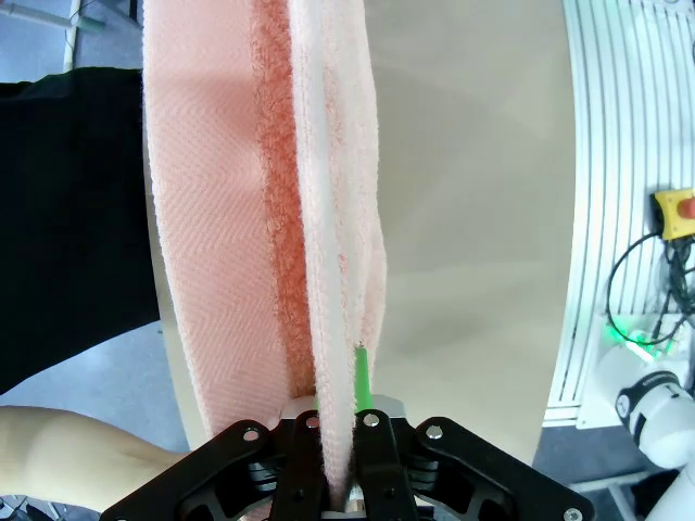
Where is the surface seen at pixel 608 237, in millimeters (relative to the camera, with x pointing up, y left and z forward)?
(51, -448, 568)

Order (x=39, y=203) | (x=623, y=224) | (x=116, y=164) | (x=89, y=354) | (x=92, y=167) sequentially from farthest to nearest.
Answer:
(x=89, y=354), (x=623, y=224), (x=116, y=164), (x=92, y=167), (x=39, y=203)

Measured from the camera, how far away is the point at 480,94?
43.1 centimetres

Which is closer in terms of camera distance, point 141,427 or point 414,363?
point 414,363

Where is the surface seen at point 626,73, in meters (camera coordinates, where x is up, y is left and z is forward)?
(0.334, -0.483, 0.496)

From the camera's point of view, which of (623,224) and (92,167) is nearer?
(92,167)

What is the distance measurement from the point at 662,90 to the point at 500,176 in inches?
17.02

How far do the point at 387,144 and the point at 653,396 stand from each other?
0.548 meters

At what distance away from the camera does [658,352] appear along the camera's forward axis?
0.523 m

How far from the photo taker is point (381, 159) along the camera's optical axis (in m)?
0.468

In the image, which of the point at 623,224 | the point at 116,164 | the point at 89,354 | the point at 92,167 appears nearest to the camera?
the point at 92,167

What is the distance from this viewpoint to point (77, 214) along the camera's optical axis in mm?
424

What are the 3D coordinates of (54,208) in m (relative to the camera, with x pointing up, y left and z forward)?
(0.071, 0.355, 0.385)

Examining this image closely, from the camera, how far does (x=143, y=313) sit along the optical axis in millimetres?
590

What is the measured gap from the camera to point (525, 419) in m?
0.519

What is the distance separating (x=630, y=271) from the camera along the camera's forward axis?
1.878ft

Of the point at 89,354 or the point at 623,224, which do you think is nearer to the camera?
the point at 623,224

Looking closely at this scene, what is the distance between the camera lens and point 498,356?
50.4cm

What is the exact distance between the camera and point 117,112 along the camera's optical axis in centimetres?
47.3

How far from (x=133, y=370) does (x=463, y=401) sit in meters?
1.762

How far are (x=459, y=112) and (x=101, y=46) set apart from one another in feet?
6.155

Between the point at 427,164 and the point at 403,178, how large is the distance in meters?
0.034

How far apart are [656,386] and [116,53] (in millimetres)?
2190
